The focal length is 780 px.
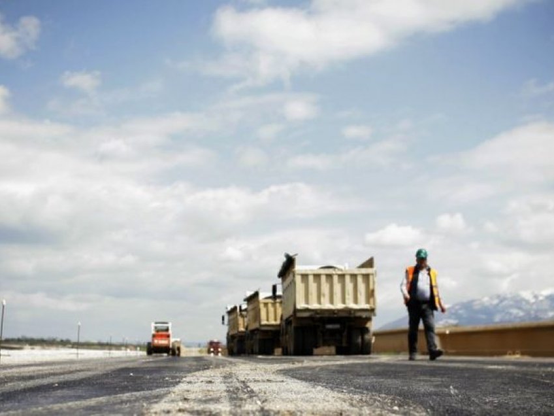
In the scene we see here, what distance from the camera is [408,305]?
48.9ft

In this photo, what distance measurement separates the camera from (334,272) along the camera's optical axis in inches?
917

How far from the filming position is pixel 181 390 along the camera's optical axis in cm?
610

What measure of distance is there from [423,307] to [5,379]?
27.2 ft

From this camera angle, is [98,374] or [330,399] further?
[98,374]

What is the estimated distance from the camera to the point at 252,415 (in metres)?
4.07

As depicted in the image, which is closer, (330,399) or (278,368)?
(330,399)

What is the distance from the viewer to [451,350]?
27.6 meters

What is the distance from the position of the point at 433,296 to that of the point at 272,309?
1789cm

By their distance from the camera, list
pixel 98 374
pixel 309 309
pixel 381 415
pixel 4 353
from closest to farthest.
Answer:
pixel 381 415 < pixel 98 374 < pixel 309 309 < pixel 4 353

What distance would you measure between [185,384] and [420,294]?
838 centimetres

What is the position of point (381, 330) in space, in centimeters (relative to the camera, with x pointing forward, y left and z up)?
(3606, -481, -566)

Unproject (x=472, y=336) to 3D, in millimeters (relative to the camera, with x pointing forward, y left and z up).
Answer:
(26218, -6569, -4312)

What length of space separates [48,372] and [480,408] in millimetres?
7907

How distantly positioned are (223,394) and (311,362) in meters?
9.04

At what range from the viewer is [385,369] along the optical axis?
10961 millimetres

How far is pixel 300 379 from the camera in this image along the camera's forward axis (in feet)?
26.7

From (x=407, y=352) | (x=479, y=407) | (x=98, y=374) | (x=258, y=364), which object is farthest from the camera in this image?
(x=407, y=352)

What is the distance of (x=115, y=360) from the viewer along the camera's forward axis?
24.1 m

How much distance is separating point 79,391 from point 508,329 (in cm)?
1859

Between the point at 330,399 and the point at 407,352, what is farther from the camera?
the point at 407,352

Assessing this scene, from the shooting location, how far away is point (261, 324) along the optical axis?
105 feet

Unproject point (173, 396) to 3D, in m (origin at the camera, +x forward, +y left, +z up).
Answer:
(5.44, 0.72, -1.31)
